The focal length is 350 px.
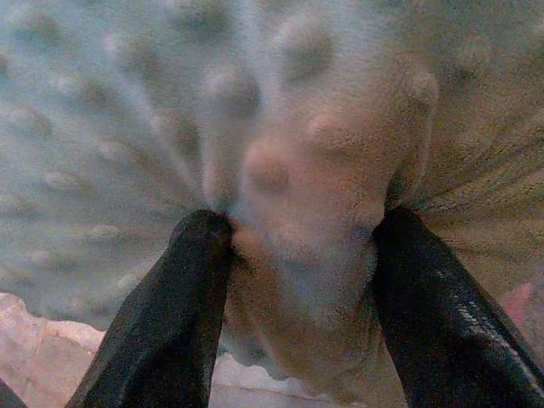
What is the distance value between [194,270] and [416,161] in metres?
0.052

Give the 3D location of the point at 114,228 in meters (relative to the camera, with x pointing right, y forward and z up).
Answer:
(-0.047, 0.102, -0.008)

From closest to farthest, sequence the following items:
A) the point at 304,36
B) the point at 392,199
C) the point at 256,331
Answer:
the point at 304,36, the point at 392,199, the point at 256,331

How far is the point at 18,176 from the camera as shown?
9.5 centimetres

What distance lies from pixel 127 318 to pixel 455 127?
77 mm

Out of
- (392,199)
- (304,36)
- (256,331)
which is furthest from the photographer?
(256,331)

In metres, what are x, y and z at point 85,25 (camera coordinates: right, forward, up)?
(-0.039, 0.070, 0.037)

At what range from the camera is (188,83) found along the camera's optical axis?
0.239 feet

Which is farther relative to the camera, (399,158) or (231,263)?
(231,263)

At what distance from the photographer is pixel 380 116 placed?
0.062 m

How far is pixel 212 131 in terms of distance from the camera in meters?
0.077

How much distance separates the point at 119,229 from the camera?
102mm

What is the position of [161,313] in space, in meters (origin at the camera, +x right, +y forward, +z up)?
(-0.020, 0.061, -0.020)

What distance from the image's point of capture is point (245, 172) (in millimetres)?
76

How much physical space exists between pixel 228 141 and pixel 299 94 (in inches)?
0.80

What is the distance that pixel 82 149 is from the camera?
8.6 cm

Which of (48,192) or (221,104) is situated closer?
(221,104)

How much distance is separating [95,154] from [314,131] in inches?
2.23

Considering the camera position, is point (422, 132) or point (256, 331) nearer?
point (422, 132)

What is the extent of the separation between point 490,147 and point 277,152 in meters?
0.052

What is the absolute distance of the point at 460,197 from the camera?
0.292 feet

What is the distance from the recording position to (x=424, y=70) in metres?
0.063

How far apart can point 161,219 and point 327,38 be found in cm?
6.7
